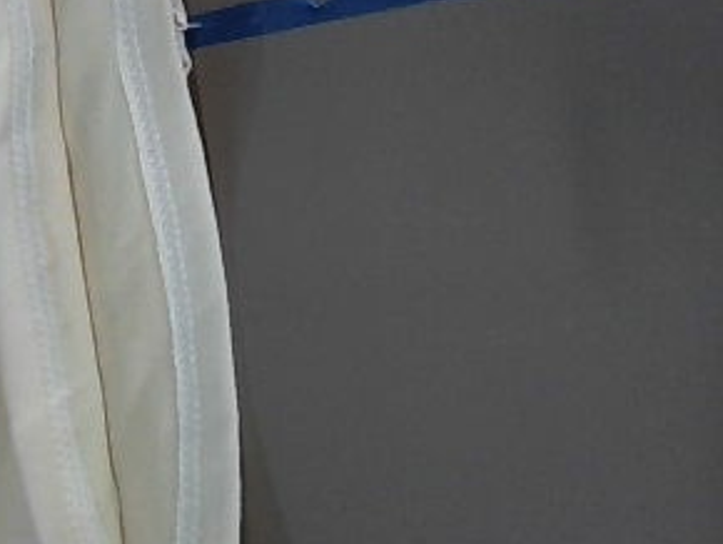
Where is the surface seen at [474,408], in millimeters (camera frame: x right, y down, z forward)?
(28, 34, 301)

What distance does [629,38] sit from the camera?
27.4cm

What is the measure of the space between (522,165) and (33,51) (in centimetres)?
15.5

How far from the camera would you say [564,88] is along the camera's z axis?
0.282 m

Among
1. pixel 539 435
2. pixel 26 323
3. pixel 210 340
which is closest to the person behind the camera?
pixel 539 435

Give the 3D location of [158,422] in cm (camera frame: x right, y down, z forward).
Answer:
(-5.9, 4.4, 33.8)

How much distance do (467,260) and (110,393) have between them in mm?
119

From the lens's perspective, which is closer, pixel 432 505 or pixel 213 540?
pixel 432 505

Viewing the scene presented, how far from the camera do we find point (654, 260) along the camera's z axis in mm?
278

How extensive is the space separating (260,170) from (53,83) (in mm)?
76

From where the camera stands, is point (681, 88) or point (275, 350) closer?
point (681, 88)

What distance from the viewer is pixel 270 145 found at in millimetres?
318

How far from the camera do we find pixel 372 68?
11.90 inches

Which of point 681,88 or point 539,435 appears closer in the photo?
point 681,88

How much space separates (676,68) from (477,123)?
49 millimetres

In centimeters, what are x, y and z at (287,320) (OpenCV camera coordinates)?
(-2.0, 1.3, 32.1)

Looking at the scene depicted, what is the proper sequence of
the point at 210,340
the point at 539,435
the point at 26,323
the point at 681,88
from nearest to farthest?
the point at 681,88 < the point at 539,435 < the point at 210,340 < the point at 26,323

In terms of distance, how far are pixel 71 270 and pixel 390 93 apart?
114 millimetres

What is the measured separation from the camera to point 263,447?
33.0 centimetres

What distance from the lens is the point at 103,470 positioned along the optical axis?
0.348 m

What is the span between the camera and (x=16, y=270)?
1.154ft

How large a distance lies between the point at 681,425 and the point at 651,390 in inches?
0.40

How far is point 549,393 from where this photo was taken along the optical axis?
0.292 metres
